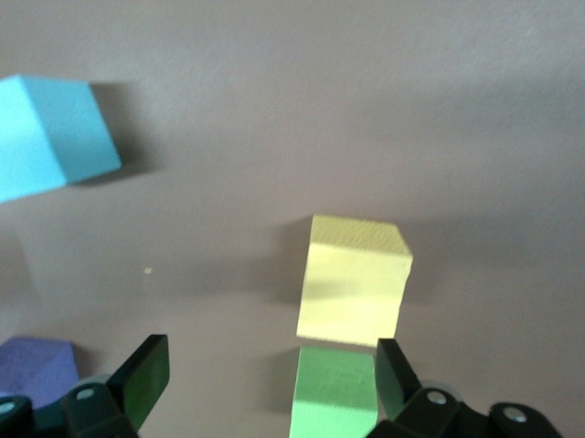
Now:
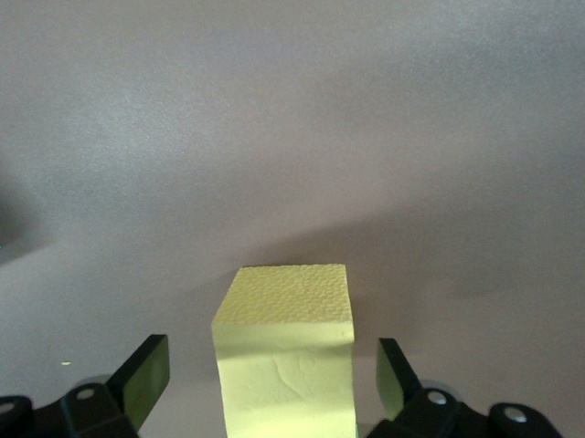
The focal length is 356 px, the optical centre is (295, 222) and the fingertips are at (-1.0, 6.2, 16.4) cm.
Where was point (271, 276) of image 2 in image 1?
[341, 222]
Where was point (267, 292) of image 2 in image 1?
[343, 231]
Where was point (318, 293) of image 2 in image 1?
[382, 238]
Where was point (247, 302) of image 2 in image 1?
[331, 234]
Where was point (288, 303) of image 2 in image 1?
[362, 240]
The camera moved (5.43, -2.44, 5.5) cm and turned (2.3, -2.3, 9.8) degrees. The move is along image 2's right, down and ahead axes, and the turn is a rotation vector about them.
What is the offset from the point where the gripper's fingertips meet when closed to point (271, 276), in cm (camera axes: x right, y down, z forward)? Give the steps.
Same point in image 1: (341, 222)
Lens distortion: small
With the camera's turn undone = (341, 222) rotated by (-2.3, 2.3, -9.8) degrees = (356, 227)
Parallax in x = 356 - 271 = 85 px
Pixels from centre = 356 - 295 = 61 px
Depth = (focal length · move right - pixels from centre · move ahead) / parallax = (356 · 5.43 - 61 · 5.5) / 85 = (1933.08 - 335.5) / 85 = 1597.58 / 85 = 18.8 cm
Right of the camera = (x - centre x) · depth / focal length = (271 - 295) · 18.8 / 356 = -1.3 cm
Down from the camera = (y - centre y) · depth / focal length = (276 - 222) · 18.8 / 356 = 2.9 cm
From the fingertips = (right, down, depth) - fingertips = (-1.3, 2.9, 18.8) - (-1.0, 6.2, 16.4) = (-0.3, -3.3, 2.4) cm
Between the fingers? no
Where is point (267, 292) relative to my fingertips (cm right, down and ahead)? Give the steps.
Same point in image 1: (343, 231)
Lens distortion: small
With the camera's turn undone = (343, 231) rotated by (-2.3, 2.3, -9.8) degrees = (360, 236)
Parallax in x = 360 - 267 = 93 px
Pixels from centre = 360 - 295 = 65 px
Depth = (focal length · move right - pixels from centre · move ahead) / parallax = (356 · 5.43 - 65 · 5.5) / 93 = (1933.08 - 357.5) / 93 = 1575.58 / 93 = 16.9 cm
Right of the camera = (x - centre x) · depth / focal length = (267 - 295) · 16.9 / 356 = -1.3 cm
Down from the camera = (y - centre y) · depth / focal length = (292 - 222) · 16.9 / 356 = 3.3 cm
From the fingertips = (right, down, depth) - fingertips = (-1.3, 3.3, 16.9) - (-1.0, 6.2, 16.4) = (-0.3, -2.9, 0.5) cm
Between the fingers? no
